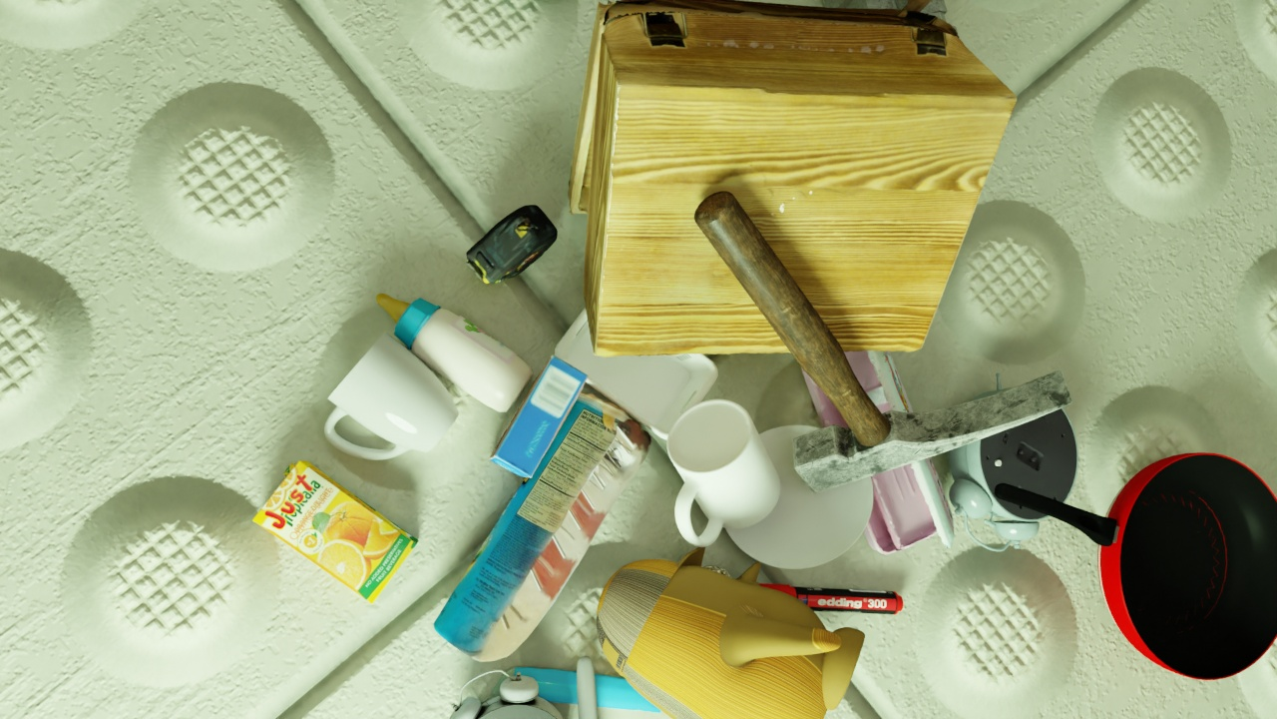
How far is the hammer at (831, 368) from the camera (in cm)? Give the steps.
Opposite edges: (700, 202), (1068, 404)
Real size parallel to the image plane: about 30.9 cm
Size in the image = sqrt((1068 - 700)^2 + (404 - 202)^2) = 420 px
Focal length: about 920 px
Distance = focal length * real size / size in the image = 920 * 30.9 / 420 = 67.7 cm
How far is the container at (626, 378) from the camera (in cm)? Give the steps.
Opposite edges: (580, 313), (692, 406)
Real size parallel to the image plane: about 12.8 cm
Size in the image = sqrt((692 - 580)^2 + (406 - 313)^2) = 146 px
Distance = focal length * real size / size in the image = 920 * 12.8 / 146 = 80.7 cm
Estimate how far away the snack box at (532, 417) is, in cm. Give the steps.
Opposite edges: (571, 365), (508, 471)
Real size parallel to the image plane: about 9.9 cm
Size in the image = sqrt((571 - 508)^2 + (471 - 365)^2) = 123 px
Distance = focal length * real size / size in the image = 920 * 9.9 / 123 = 74.0 cm
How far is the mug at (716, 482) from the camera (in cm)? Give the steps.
Opposite edges: (690, 408), (745, 527)
Real size parallel to the image plane: about 11.0 cm
Size in the image = sqrt((745 - 690)^2 + (527 - 408)^2) = 131 px
Distance = focal length * real size / size in the image = 920 * 11.0 / 131 = 77.3 cm
